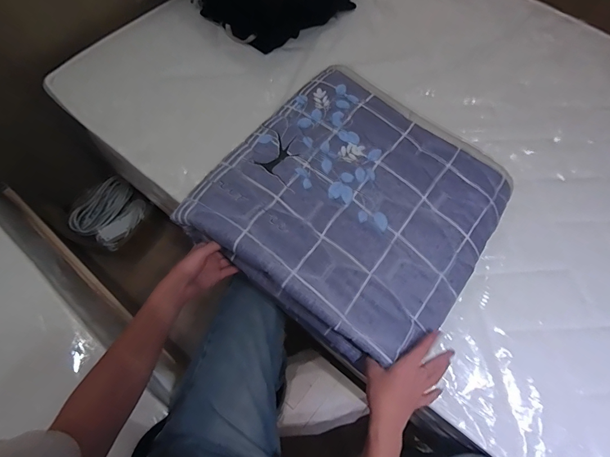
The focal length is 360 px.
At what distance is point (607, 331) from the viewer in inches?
25.46

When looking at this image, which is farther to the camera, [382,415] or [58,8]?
[58,8]

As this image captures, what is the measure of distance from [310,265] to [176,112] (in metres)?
0.529

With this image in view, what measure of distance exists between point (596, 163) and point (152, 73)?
1031mm

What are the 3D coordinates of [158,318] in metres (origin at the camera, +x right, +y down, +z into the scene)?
(-0.205, 0.126, 0.503)

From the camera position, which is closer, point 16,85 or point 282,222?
point 282,222

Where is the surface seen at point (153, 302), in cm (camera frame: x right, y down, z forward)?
(-21.5, 10.5, 50.8)

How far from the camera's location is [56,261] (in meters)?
0.890

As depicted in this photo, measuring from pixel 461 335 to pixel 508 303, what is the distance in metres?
0.112

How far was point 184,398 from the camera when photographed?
0.551 metres

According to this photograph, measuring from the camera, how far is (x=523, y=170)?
2.627 ft

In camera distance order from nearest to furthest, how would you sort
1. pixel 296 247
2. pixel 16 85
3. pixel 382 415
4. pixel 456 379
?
pixel 382 415
pixel 296 247
pixel 456 379
pixel 16 85

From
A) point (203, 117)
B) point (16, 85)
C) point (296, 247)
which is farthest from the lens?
point (16, 85)

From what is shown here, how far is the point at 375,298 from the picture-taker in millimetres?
545

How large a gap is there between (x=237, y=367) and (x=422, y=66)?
83.3 cm

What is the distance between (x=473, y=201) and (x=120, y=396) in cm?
60.1

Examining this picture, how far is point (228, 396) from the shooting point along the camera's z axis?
53.5cm

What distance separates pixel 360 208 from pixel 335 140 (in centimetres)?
13.5

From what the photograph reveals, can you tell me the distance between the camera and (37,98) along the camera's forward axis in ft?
3.254

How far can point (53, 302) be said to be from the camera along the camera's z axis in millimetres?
629

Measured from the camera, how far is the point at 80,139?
1.158 metres

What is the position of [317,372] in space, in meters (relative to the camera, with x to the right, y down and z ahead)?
(0.037, 0.418, 1.049)

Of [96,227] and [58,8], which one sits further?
[96,227]
